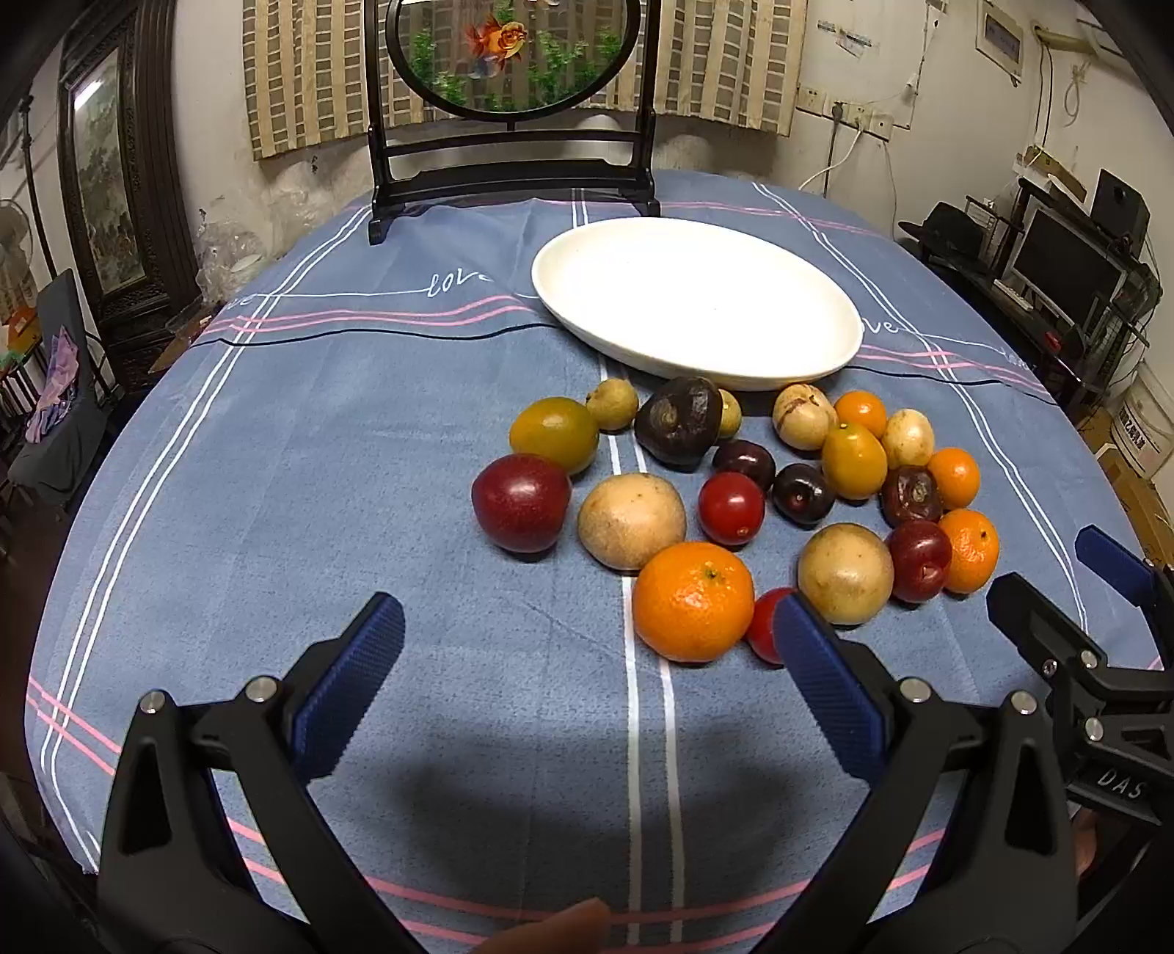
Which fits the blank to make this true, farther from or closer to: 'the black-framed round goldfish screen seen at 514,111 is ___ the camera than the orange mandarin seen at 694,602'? farther from
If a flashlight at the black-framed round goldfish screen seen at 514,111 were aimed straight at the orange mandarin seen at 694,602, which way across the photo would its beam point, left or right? right
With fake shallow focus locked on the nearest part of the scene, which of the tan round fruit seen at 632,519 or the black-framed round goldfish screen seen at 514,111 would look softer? the black-framed round goldfish screen
